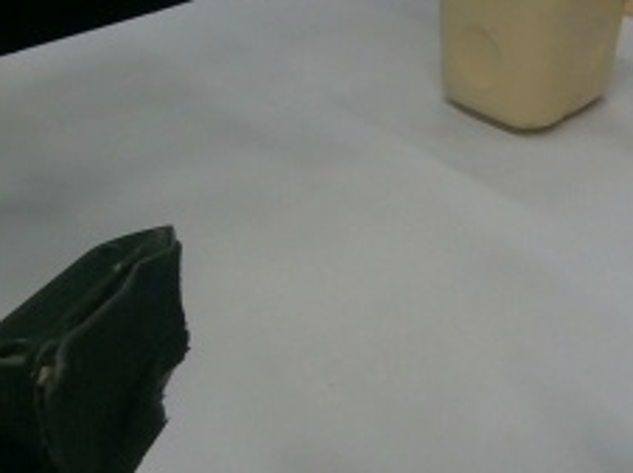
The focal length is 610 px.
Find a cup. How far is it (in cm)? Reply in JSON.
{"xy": [539, 4], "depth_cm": 29.1}
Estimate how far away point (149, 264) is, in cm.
8.2
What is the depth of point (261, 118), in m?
0.383
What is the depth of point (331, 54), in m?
0.451
